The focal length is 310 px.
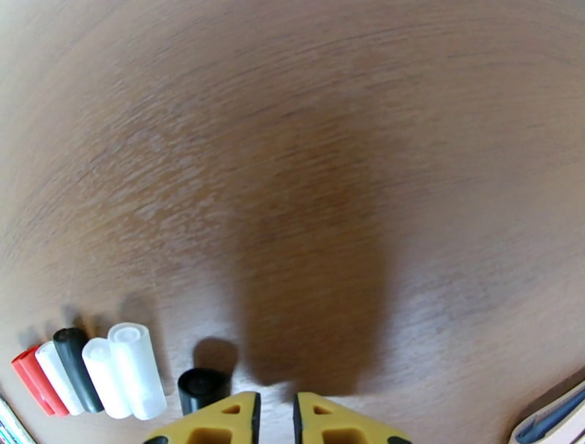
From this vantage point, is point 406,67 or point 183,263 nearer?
point 406,67

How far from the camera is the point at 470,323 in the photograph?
84mm

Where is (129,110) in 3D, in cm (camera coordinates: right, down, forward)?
(-4.7, -4.0, 7.8)

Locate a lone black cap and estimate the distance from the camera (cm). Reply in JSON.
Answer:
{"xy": [200, 391], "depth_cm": 8.9}

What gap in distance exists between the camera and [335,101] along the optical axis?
7.2cm

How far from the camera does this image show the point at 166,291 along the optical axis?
93 mm

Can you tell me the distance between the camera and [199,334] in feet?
0.315

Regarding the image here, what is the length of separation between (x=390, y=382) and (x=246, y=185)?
7.9 centimetres

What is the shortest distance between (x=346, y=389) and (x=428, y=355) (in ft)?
0.098

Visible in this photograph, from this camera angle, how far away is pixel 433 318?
0.085m

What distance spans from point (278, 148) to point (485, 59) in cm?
6.9

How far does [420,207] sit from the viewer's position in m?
0.076

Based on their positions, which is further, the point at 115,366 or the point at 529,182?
the point at 115,366

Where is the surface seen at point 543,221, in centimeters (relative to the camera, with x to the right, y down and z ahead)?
(8.4, -0.7, 7.1)

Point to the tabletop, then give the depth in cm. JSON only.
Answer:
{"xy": [328, 182], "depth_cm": 7.8}

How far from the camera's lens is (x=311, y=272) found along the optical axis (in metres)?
0.085

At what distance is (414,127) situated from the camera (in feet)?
0.232

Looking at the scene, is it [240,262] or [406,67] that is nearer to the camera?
[406,67]

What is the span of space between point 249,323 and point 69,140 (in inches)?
3.52
